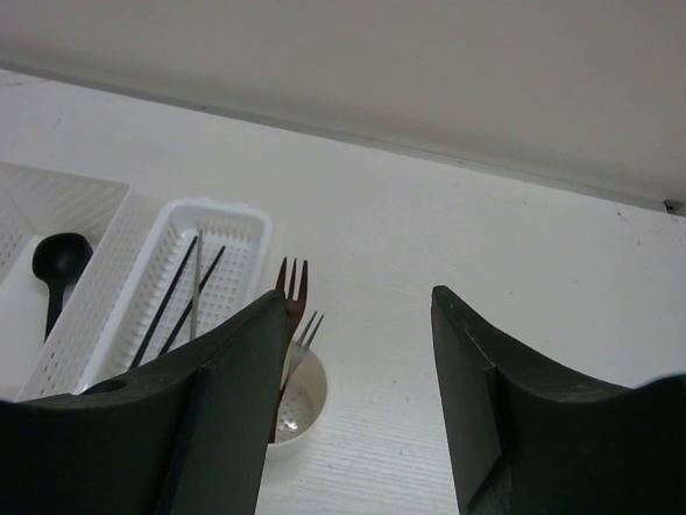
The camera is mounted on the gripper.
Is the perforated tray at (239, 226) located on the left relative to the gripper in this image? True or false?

True.

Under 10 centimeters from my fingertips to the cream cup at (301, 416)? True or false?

False.

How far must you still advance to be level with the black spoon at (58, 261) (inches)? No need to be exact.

Around 6 inches forward.

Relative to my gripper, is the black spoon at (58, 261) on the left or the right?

My answer: left.

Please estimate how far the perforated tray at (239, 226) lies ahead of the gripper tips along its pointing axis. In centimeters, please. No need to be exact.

Looks like 22 centimeters.

